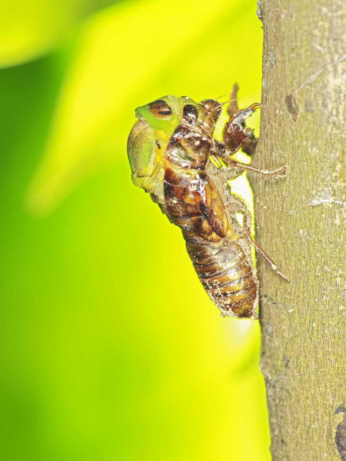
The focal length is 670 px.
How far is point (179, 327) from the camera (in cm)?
9.5
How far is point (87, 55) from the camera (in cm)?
9.5
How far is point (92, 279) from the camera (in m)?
0.094
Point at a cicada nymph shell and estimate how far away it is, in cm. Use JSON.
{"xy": [201, 191], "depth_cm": 8.3}
